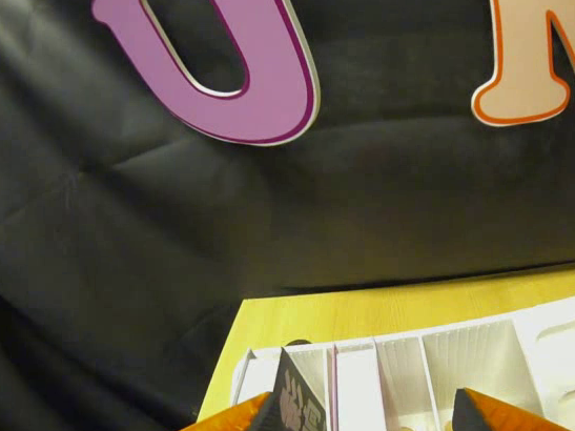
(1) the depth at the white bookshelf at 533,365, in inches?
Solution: about 7in
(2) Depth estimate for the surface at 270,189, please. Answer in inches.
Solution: about 16in
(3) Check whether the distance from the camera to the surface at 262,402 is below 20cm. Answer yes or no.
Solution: yes
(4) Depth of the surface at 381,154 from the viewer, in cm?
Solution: about 33cm
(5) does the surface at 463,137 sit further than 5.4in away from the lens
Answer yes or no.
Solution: yes
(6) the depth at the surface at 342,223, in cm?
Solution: about 41cm
